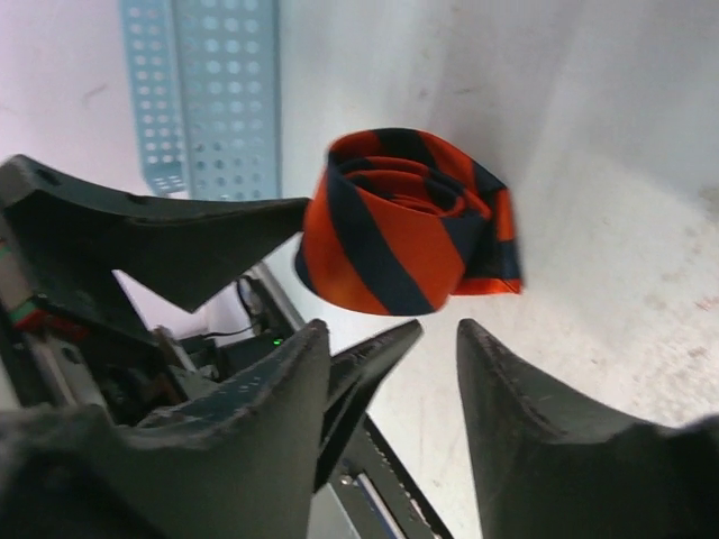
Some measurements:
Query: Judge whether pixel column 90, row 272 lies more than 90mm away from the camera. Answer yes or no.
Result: yes
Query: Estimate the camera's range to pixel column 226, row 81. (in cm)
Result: Estimated at 37.9cm.
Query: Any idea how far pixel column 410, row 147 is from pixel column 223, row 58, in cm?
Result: Estimated: 21.0cm.
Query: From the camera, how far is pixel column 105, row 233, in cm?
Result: I'd say 17.7cm.
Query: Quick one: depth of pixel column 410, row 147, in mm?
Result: I'd say 238mm.
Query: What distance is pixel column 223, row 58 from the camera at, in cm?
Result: Its depth is about 37.1cm.
